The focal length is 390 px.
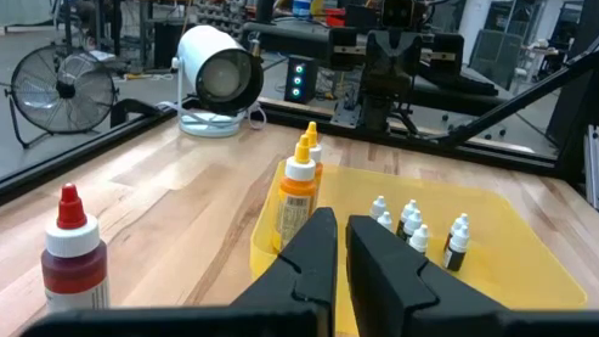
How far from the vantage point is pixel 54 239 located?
0.235 metres

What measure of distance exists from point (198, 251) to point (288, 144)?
0.312 metres

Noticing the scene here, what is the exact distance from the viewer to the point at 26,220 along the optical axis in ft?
1.363

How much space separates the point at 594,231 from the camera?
54.1 cm

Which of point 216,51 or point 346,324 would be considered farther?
point 216,51

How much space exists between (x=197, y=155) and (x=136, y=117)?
0.642ft

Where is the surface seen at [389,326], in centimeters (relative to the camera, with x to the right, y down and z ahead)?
(1.6, 2.8, 6.9)

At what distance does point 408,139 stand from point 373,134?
6.7 cm

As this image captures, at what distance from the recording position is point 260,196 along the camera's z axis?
51.7 centimetres

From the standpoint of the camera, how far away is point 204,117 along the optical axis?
2.221 feet

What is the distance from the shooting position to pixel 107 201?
0.461 metres

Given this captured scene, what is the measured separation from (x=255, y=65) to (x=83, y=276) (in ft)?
1.627

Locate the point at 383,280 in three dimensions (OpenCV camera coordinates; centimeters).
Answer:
(1.5, 2.0, 7.1)

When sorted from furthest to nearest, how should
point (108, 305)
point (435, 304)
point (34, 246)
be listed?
point (34, 246), point (108, 305), point (435, 304)

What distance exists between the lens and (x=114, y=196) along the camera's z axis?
1.542ft

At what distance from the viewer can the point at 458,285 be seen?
0.065m

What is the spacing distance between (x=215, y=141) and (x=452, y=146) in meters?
0.430

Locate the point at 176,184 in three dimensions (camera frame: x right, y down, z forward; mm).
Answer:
(-158, 20, 514)

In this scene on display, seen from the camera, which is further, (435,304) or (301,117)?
(301,117)

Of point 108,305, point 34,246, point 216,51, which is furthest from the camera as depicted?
point 216,51

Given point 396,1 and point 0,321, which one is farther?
point 396,1

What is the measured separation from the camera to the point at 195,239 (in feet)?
1.374

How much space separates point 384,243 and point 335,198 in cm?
41.0
